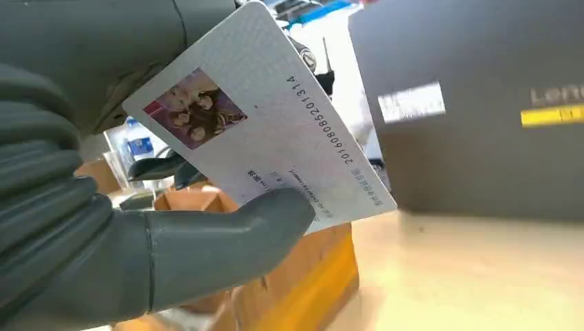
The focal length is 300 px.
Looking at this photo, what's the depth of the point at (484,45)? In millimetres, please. 253 mm
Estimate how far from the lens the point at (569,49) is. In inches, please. 8.9 in
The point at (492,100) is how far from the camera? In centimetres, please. 27.0 cm
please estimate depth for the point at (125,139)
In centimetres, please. 86.9 cm
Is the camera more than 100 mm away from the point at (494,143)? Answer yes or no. Yes
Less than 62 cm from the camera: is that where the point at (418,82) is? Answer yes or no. Yes
